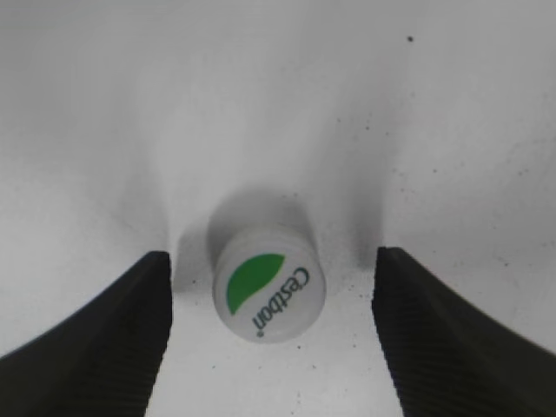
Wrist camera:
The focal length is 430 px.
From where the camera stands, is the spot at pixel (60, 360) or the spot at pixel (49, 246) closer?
spot at pixel (60, 360)

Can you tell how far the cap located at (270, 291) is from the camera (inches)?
4.4

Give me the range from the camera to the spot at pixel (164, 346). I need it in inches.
4.5

